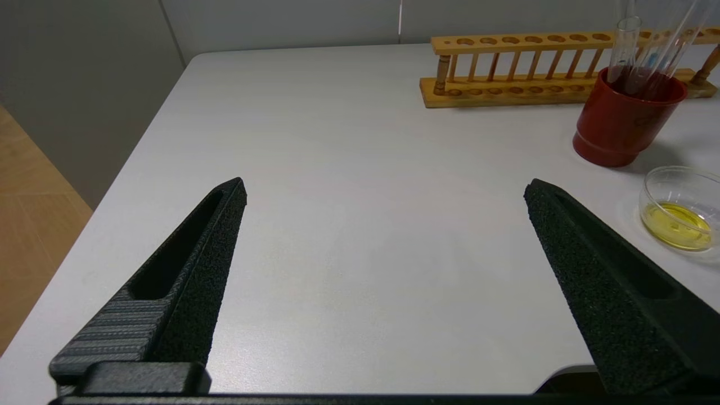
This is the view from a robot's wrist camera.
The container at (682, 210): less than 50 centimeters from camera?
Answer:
yes
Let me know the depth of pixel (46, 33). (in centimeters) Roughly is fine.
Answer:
54 centimeters.
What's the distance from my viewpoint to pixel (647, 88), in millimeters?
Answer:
The camera is 311 millimeters from pixel (647, 88).
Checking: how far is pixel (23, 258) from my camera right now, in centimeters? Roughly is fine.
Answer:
103 centimeters or so.
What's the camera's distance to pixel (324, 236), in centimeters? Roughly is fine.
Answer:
Looks like 30 centimeters.
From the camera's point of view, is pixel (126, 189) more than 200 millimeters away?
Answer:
yes
